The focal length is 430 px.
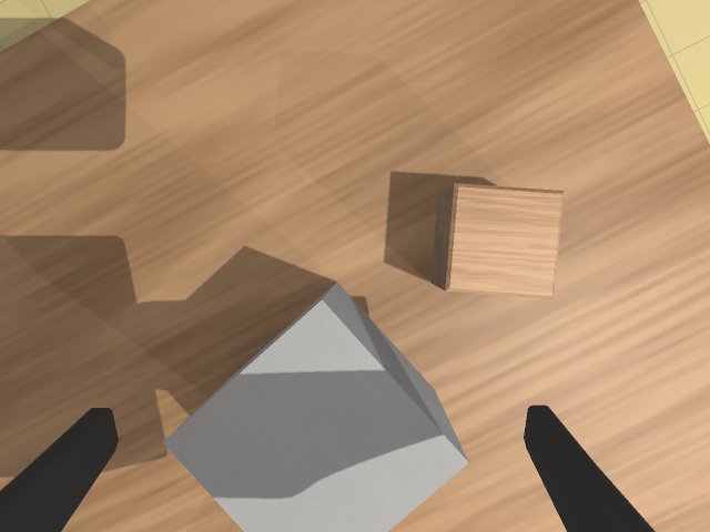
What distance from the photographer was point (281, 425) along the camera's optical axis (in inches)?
4.35

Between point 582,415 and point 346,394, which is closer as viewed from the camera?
point 346,394

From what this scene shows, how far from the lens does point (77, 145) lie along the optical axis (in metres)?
0.165

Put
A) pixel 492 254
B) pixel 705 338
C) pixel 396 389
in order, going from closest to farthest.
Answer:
pixel 396 389, pixel 492 254, pixel 705 338

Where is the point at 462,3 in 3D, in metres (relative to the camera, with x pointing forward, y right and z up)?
(0.158, 0.039, 0.096)

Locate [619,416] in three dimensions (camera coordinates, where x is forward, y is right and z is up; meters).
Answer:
(0.163, 0.100, -0.057)

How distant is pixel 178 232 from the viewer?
0.165 m

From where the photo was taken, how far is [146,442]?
0.169 metres

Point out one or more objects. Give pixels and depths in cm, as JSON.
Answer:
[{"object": "cube", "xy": [322, 430], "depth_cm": 11.0}]

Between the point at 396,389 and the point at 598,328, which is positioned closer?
the point at 396,389

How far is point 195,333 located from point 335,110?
10.0cm

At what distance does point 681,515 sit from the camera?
0.539ft

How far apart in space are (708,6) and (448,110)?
10.2cm

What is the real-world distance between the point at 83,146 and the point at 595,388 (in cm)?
21.5

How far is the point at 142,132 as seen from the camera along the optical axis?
164 mm

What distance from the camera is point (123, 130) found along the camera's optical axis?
164 millimetres

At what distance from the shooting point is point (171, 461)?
0.169m

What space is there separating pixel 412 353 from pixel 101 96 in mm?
153
